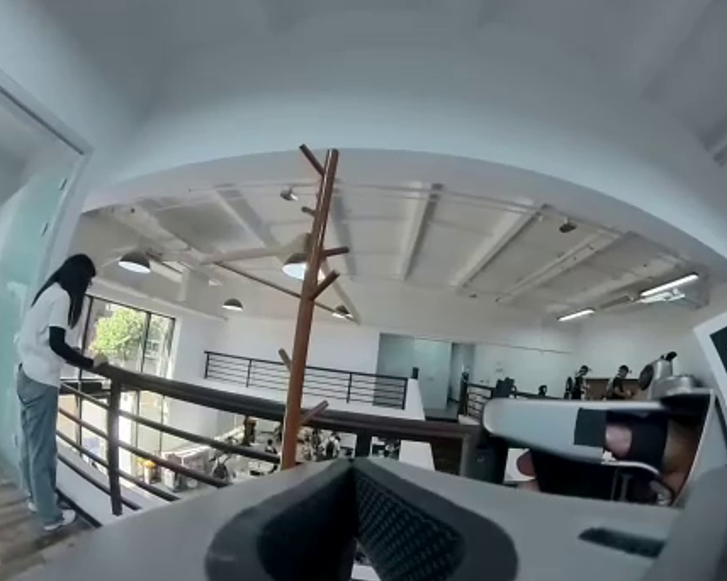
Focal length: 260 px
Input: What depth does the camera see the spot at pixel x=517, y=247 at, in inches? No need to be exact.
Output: 175 inches
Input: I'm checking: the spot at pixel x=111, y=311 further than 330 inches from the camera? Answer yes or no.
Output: No
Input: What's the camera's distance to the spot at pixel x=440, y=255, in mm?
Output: 5361 millimeters
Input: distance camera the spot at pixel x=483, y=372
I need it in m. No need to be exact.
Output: 6.39 meters
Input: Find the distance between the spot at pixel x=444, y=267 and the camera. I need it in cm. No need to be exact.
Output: 577 centimeters
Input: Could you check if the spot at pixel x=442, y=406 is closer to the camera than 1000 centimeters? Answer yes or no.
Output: Yes
